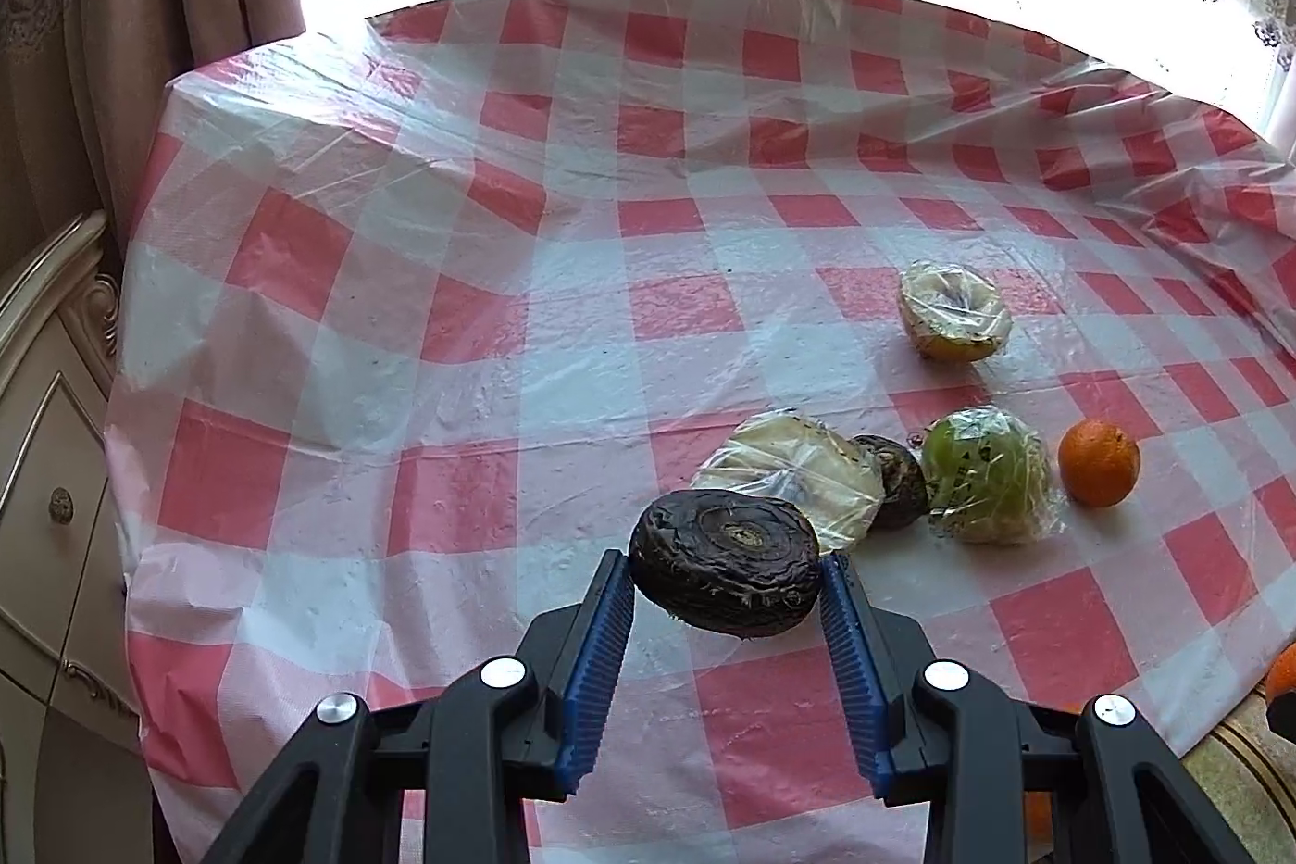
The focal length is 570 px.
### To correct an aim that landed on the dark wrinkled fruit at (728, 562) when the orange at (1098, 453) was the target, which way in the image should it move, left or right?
right

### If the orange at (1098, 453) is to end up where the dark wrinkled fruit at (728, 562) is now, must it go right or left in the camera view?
left

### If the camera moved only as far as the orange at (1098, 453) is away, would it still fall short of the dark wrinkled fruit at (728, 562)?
no

